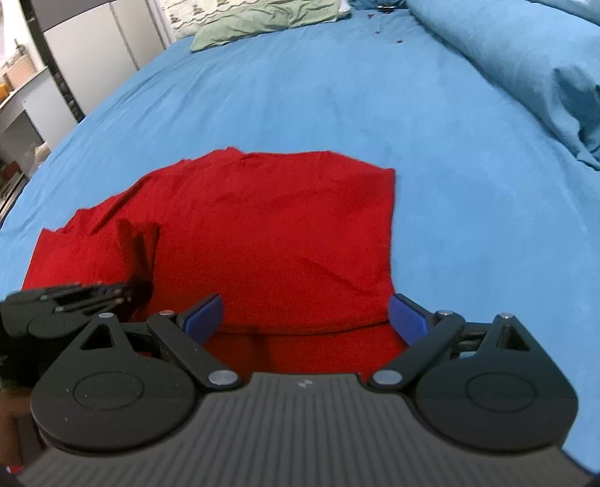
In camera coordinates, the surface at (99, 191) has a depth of 363 millimeters.
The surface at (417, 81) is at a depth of 399 millimeters.
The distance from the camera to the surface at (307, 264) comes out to 209 millimeters.
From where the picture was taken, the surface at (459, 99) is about 340 millimeters away.
